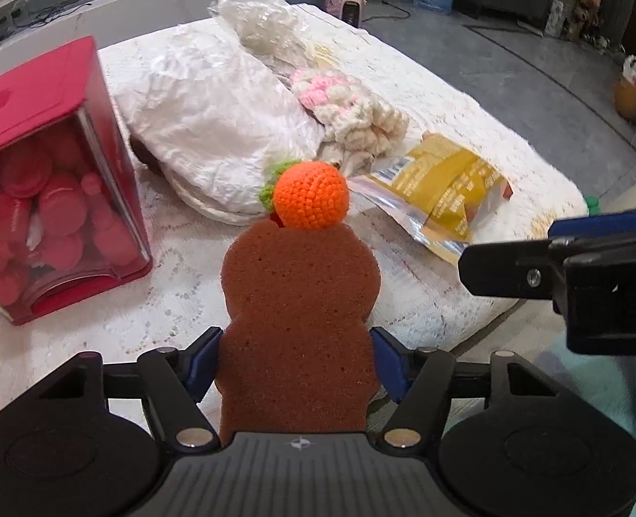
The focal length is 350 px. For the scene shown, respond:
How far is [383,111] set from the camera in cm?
23.5

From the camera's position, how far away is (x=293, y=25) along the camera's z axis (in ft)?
0.802

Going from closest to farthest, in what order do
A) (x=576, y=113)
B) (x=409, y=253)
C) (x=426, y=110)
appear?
1. (x=409, y=253)
2. (x=426, y=110)
3. (x=576, y=113)

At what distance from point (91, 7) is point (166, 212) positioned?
1.540 meters

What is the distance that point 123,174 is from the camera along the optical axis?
17.4cm

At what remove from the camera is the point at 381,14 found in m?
1.659

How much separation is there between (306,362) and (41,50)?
67.36 inches

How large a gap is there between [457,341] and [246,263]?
0.475 ft

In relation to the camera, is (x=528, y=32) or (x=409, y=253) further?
(x=528, y=32)

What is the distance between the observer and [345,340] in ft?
0.452

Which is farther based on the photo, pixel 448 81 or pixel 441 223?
pixel 448 81

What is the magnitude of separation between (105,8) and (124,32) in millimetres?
157

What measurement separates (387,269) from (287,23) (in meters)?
0.208

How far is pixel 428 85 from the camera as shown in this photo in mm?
350

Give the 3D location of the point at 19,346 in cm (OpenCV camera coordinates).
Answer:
(-17.7, 5.4, 15.1)

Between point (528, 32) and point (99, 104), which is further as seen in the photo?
point (528, 32)

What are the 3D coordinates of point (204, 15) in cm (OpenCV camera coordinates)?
(-50.7, -111.4, 128.7)

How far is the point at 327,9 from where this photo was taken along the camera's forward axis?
1.400 metres

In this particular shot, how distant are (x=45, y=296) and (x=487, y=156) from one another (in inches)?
14.08

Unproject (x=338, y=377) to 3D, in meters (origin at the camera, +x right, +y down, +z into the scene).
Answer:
(0.008, 0.044, 0.126)

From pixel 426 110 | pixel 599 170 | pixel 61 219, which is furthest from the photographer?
pixel 599 170

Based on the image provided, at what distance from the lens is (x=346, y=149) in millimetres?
245

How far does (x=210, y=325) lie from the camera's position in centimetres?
17.5
